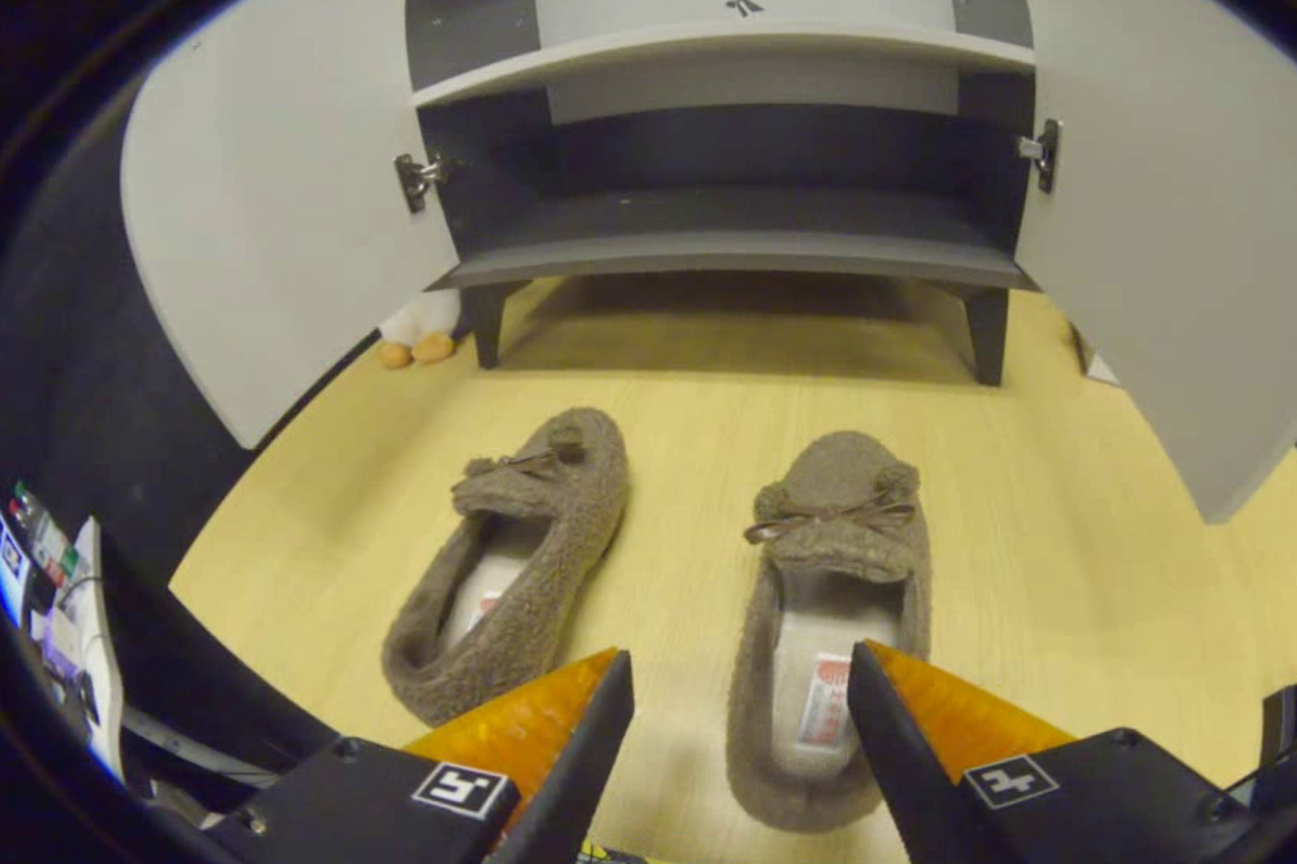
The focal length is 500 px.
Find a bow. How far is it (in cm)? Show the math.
Location: (878, 512)
Endpoints: (758, 522), (914, 510)
Size in pixels = sqrt((914 - 758)^2 + (522 - 510)^2) = 156 px
Physical size ≈ 7.0 cm
Distance from the camera = focal length * physical size / size in pixels = 500 * 7.0 / 156 = 22.4 cm
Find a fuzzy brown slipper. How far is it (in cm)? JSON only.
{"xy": [870, 610], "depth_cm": 21.2}
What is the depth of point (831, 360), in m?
0.415
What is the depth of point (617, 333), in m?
0.472
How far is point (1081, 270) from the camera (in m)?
0.208
